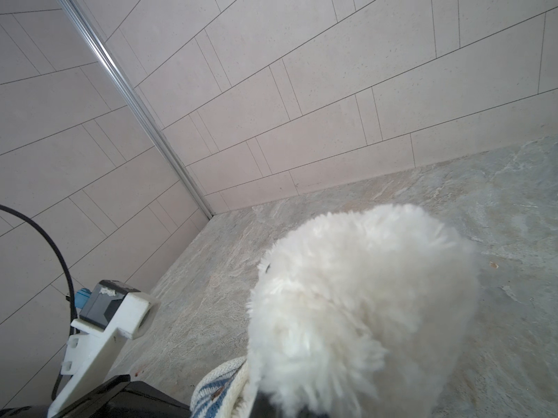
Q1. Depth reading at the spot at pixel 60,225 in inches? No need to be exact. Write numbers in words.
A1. twenty-four inches

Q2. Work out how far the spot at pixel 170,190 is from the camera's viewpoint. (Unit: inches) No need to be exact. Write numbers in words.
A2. thirty-four inches

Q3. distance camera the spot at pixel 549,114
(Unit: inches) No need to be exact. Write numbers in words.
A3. eighteen inches

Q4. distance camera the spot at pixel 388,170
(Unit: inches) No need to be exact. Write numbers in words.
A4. twenty-four inches

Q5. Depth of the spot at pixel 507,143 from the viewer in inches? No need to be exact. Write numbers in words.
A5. nineteen inches

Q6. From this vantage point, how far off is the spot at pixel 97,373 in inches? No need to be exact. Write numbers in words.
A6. seven inches

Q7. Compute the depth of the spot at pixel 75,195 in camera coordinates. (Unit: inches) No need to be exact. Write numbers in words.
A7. twenty-five inches

